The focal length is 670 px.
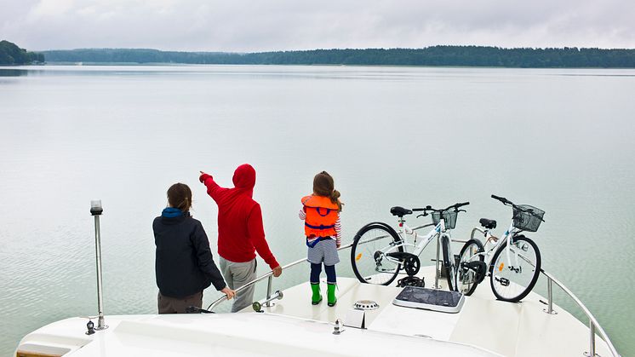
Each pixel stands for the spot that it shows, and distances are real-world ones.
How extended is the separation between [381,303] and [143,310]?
340cm

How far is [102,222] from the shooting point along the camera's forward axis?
1205 centimetres

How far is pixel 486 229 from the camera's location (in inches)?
273

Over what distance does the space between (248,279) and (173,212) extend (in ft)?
4.15

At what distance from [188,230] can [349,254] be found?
225 inches

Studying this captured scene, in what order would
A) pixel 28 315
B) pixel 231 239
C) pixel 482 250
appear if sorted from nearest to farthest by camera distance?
pixel 231 239 → pixel 482 250 → pixel 28 315

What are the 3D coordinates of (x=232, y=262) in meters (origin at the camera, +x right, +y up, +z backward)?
(-0.68, -0.68, -5.43)

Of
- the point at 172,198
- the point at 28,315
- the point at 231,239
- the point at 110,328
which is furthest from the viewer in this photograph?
the point at 28,315

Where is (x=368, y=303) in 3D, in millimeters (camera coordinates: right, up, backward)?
(446, -1103, -5945)

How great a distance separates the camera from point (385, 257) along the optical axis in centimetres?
666

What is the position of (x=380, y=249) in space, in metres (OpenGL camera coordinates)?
(0.64, -0.71, -6.78)

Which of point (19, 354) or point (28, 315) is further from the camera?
point (28, 315)

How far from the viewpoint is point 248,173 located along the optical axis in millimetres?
5199

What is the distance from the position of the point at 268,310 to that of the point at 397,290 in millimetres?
1277

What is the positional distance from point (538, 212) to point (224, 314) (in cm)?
383

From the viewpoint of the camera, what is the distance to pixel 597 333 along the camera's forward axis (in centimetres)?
650

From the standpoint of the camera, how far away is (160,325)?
276cm

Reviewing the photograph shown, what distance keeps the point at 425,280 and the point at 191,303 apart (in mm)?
3247

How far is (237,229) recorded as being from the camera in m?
5.27

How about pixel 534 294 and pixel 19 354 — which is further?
pixel 534 294

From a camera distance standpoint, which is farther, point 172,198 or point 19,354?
point 172,198

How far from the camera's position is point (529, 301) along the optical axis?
623 centimetres

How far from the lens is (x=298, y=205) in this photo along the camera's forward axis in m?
13.6
